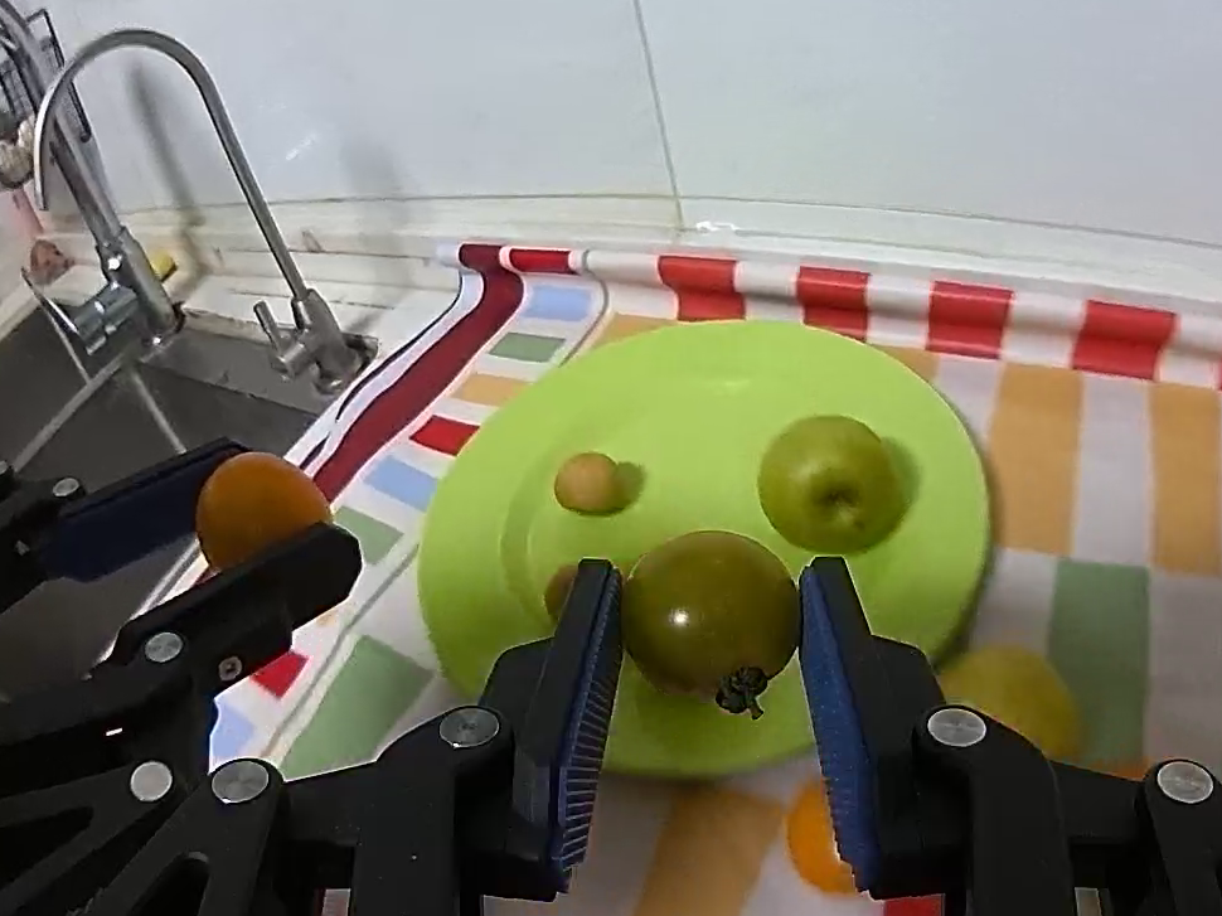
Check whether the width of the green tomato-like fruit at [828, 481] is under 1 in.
No.
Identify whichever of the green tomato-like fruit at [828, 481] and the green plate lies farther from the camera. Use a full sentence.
Of the green tomato-like fruit at [828, 481] and the green plate, the one sitting further away is the green plate.
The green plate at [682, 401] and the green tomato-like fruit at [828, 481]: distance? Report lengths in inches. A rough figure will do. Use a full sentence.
distance from the green plate at [682, 401] to the green tomato-like fruit at [828, 481] is roughly 4 in
